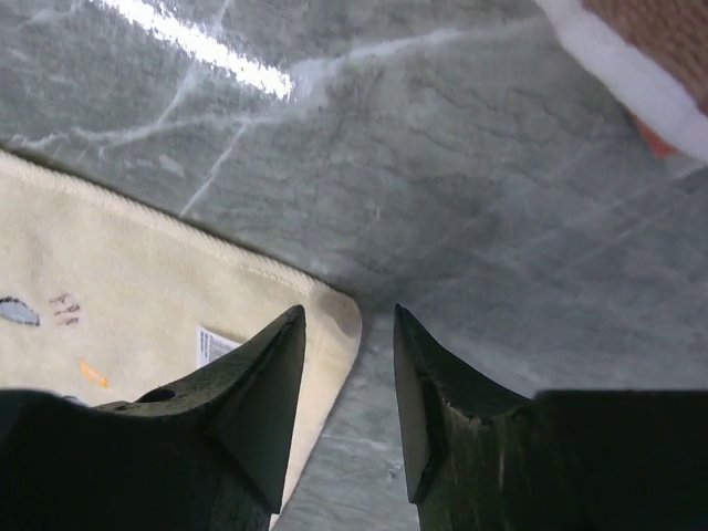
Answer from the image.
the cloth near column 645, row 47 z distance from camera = 0.06m
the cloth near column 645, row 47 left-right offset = 0.05m to the right
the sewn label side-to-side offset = 0.06m to the left
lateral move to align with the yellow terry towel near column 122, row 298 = 0.10m to the left
